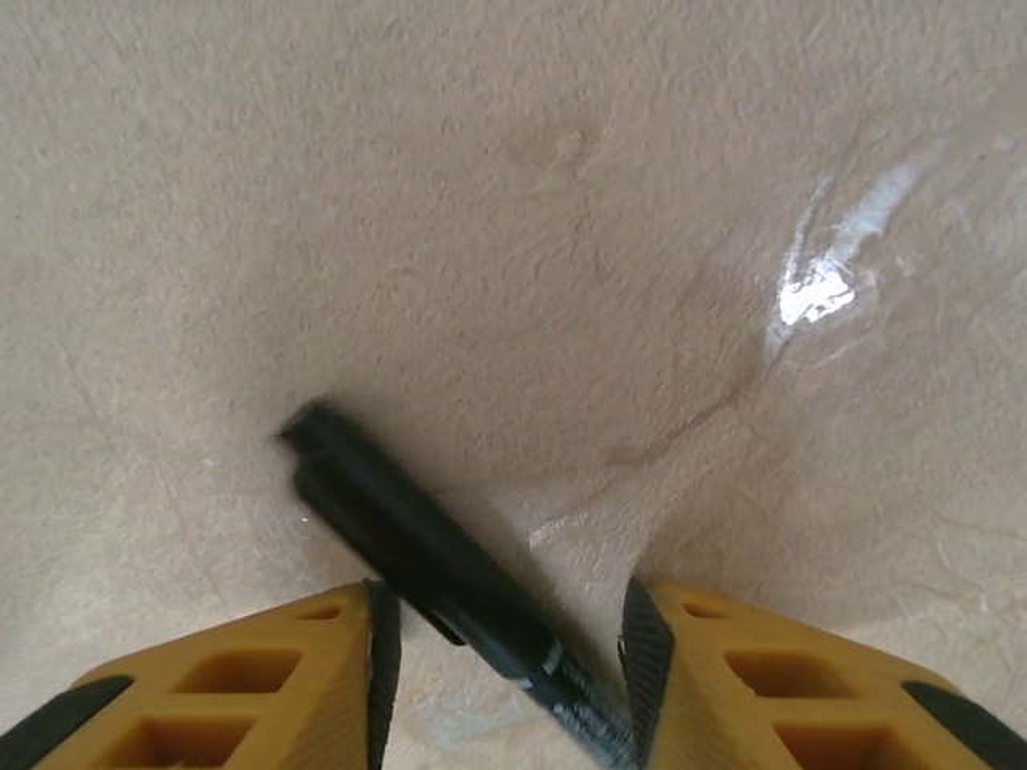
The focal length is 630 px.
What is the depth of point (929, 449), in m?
0.076
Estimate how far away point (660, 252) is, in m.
0.068
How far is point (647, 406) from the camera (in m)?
0.076
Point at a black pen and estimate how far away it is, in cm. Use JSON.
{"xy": [418, 538], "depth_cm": 8.4}
